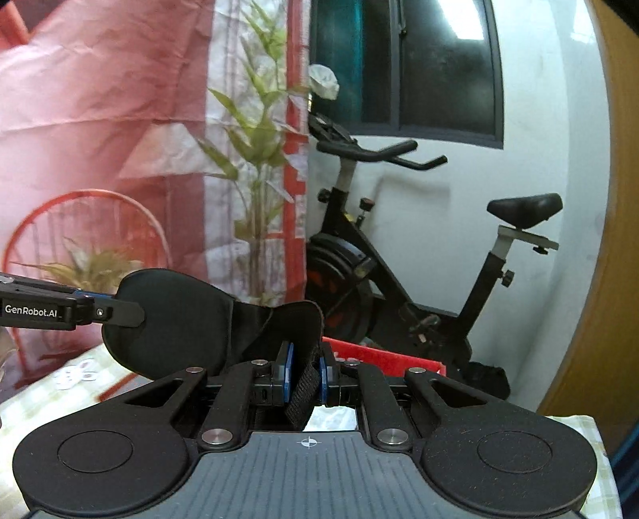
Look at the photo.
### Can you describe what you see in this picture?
Your black and grey gripper is holding something black over a table with a pale checked cover, with a printed red and white backdrop on the left and an exercise bike against a white wall behind.

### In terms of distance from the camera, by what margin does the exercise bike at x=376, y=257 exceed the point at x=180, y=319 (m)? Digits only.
0.812

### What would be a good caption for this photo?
A robot gripper holds a black item in a room with an exercise bike.

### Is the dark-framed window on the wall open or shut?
The window looks shut.

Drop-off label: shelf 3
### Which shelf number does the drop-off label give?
The label gives shelf 3.

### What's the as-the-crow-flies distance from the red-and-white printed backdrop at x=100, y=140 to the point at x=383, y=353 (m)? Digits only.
0.629

